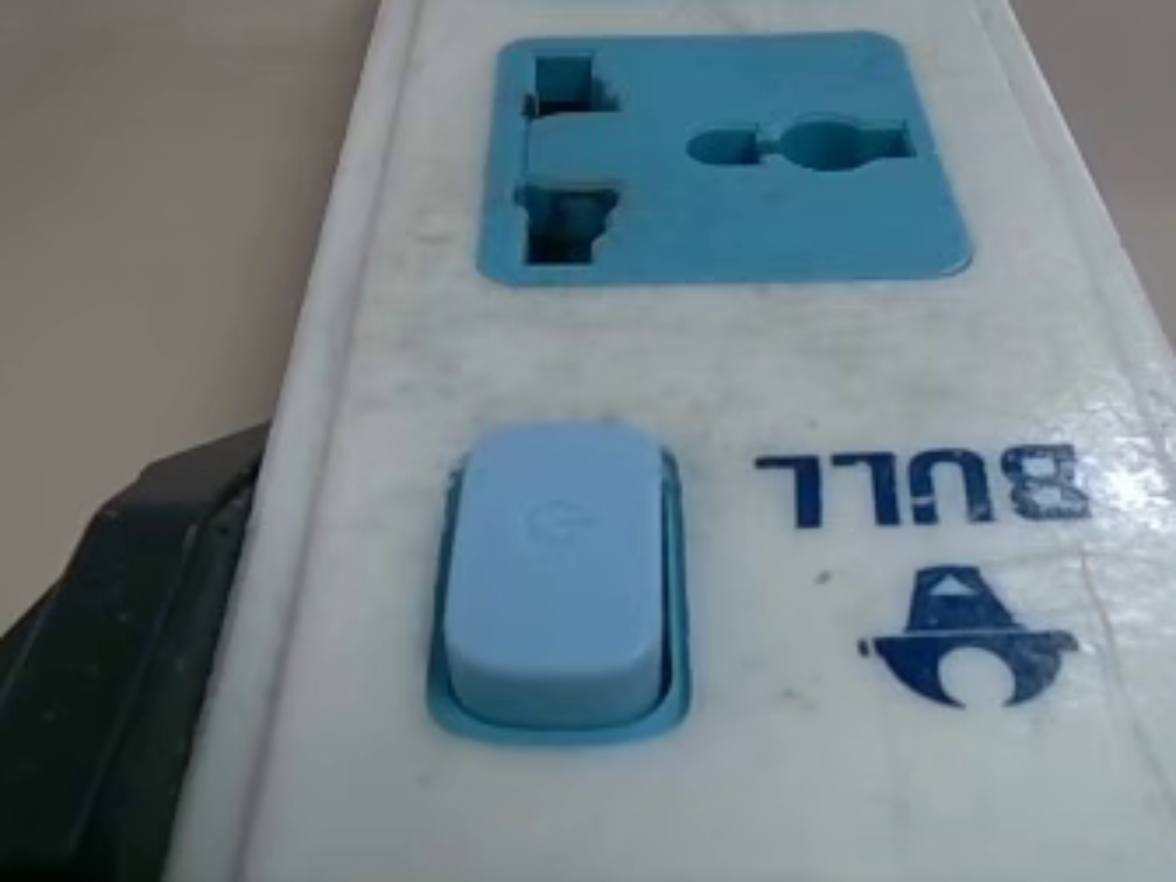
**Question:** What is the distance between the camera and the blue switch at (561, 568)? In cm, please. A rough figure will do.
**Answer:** 7

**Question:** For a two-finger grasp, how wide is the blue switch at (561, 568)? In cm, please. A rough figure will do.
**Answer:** 1

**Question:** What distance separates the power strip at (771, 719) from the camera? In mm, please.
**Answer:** 64

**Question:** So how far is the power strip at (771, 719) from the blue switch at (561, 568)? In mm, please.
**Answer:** 12

